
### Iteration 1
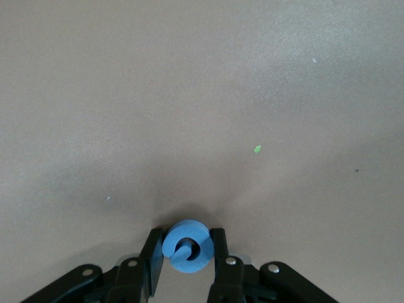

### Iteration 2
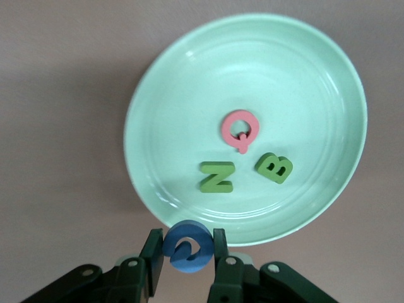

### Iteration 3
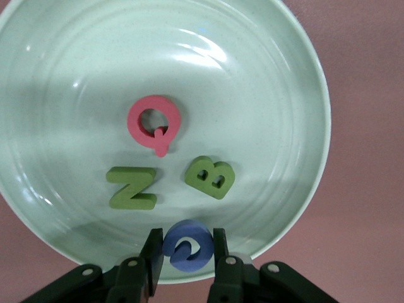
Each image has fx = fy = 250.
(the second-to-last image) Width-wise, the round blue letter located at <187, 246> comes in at 3.2 cm.
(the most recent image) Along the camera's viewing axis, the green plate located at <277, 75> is 14.2 cm out.
